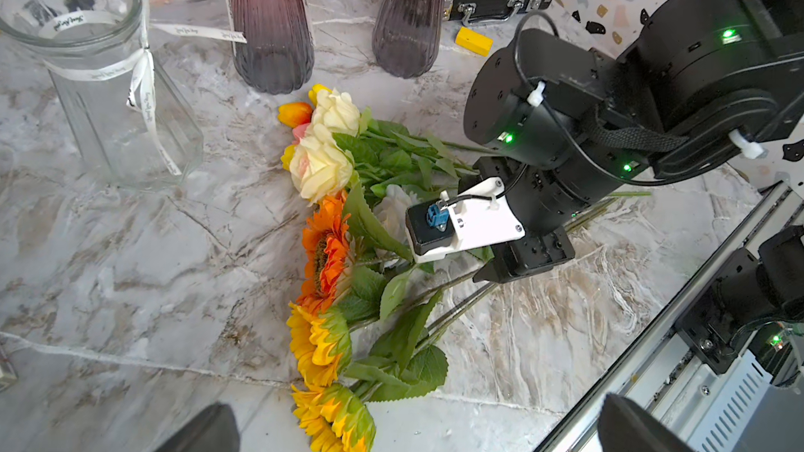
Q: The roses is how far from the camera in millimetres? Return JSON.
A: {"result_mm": 378}
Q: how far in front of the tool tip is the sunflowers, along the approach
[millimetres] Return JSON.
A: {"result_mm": 222}
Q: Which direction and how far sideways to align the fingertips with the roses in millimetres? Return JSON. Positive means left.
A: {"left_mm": 96}
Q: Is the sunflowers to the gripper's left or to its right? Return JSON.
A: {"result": "left"}
